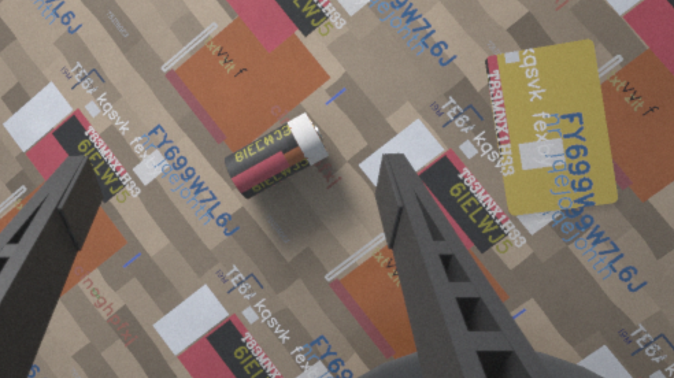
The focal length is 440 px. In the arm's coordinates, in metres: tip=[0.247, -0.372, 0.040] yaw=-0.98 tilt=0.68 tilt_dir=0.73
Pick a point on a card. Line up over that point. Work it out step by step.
Card: pixel (551, 128)
Going straight down, the gripper lands at: (281, 163)
Gap right in the picture ≈ 0.140 m
Gap up in the picture ≈ 0.017 m
Picture right, in the arm's axes = (cos(yaw), sin(yaw)) = (cos(-0.98), sin(-0.98)) = (0.557, -0.830)
Picture up, in the arm's axes = (-sin(yaw), cos(yaw)) = (0.830, 0.557)
Move = gap right × picture right + gap up × picture up = 0.140 × (0.557, -0.830) + 0.017 × (0.830, 0.557) = (0.092, -0.107) m
New position = tip + move = (0.247, -0.372) + (0.092, -0.107) = (0.339, -0.479) m
Length of the move = √(0.092² + (-0.107)²) = 0.141 m
Lined up to begin with (within 0.02 m)? 0.141 ≥ 0.02, so no
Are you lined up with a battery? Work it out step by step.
Battery: pixel (276, 156)
Going straight down, the gripper lands at: (281, 163)
Gap right in the picture ≈ -0.003 m
Gap up in the picture ≈ 0.003 m
Picture right, in the arm's axes = (cos(yaw), sin(yaw)) = (cos(-0.98), sin(-0.98)) = (0.557, -0.830)
Picture up, in the arm's axes = (-sin(yaw), cos(yaw)) = (0.830, 0.557)
Move = gap right × picture right + gap up × picture up = -0.003 × (0.557, -0.830) + 0.003 × (0.830, 0.557) = (0.001, 0.004) m
New position = tip + move = (0.247, -0.372) + (0.001, 0.004) = (0.248, -0.368) m
Length of the move = √(0.001² + 0.004²) = 0.004 m
Lined up (within 0.02 m)? 0.004 < 0.02, so yes
